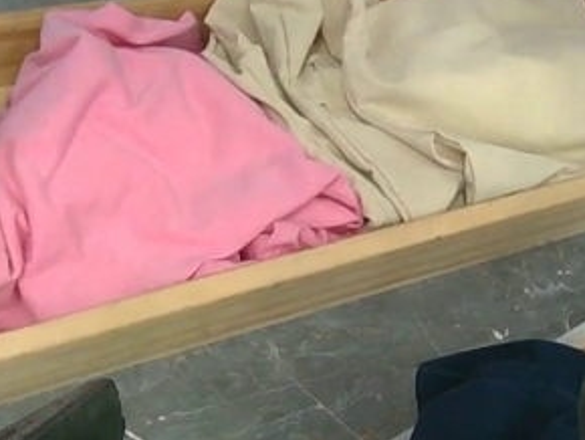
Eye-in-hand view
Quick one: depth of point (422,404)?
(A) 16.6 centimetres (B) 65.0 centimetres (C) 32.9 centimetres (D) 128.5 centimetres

C

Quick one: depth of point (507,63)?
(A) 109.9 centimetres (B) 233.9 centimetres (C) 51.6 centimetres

C

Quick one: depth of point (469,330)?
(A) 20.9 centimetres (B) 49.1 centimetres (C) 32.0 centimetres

B

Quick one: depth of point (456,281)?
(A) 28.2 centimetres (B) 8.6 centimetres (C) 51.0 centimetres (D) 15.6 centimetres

C

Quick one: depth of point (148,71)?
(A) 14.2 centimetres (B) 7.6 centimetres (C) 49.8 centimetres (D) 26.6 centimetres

C

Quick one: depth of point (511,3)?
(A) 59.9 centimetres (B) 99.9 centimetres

A

